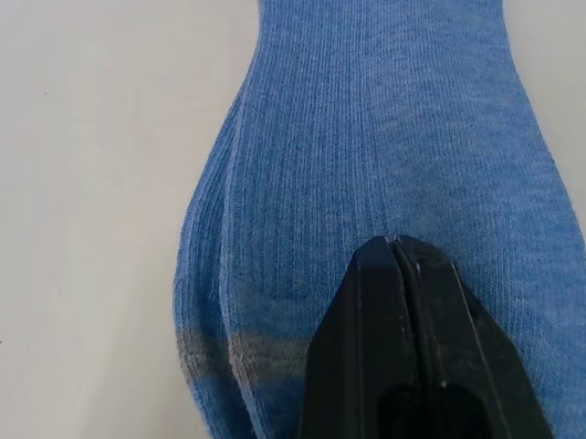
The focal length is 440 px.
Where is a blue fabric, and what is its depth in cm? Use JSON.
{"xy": [380, 118], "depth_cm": 11.5}
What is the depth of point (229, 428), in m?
0.074
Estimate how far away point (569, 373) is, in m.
0.082
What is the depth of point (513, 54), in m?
0.144
